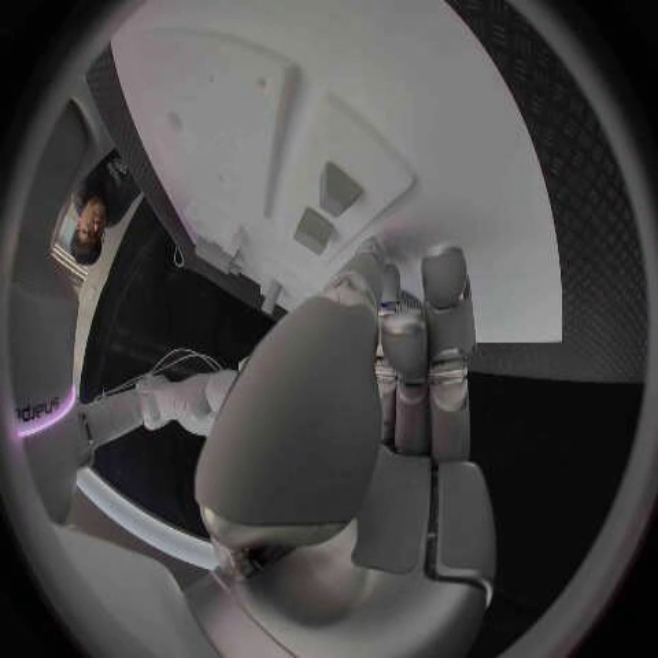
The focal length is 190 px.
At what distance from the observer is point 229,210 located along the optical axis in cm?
15.0

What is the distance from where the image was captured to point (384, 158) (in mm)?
66

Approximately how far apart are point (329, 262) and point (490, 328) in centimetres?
16.3

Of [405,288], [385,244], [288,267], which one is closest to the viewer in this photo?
[385,244]

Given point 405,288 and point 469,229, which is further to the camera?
point 405,288

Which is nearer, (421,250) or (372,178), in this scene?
(372,178)

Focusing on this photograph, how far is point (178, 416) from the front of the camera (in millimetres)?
285

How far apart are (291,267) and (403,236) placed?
13.6 centimetres

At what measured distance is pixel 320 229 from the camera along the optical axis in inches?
4.36

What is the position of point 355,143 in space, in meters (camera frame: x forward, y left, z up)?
(0.066, -0.011, 0.066)

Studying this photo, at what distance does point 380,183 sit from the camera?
0.08 meters

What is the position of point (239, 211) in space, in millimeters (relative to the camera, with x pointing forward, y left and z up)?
(146, 87, 87)

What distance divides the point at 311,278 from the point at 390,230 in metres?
0.12

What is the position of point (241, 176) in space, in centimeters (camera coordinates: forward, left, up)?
(10.4, 6.3, 8.6)

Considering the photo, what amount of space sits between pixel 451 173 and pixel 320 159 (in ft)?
0.21

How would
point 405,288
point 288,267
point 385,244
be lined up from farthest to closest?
point 288,267 > point 405,288 > point 385,244

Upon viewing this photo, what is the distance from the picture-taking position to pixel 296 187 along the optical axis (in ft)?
0.34

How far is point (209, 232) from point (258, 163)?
0.14m

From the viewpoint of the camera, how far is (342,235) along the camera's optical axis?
0.12 meters

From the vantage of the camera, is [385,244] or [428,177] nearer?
[428,177]

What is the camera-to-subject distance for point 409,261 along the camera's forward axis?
124 mm

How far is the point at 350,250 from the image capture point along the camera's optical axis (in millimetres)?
144

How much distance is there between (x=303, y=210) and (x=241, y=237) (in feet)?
0.39
